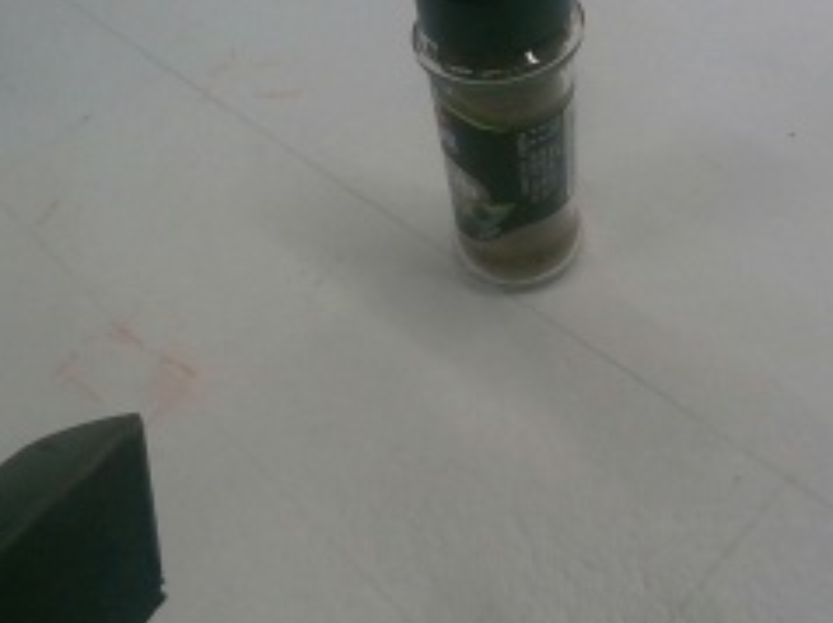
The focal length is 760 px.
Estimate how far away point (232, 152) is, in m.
0.295
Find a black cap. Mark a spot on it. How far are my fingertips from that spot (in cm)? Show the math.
Where the fingertips would meet: at (520, 453), depth ≈ 11.2 cm
Black cap: at (491, 15), depth ≈ 16.4 cm
Forward = object depth - fingertip depth = 16.4 - 11.2 = 5.2 cm
Right of the fingertips ≈ -0.2 cm
Down from the fingertips ≈ -9.1 cm
Total distance = √(forward² + right² + down²) = √(5.2² + (-0.2)² + (-9.1)²) = 10.5 cm
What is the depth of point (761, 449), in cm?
19.7
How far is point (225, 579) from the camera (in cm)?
19.7
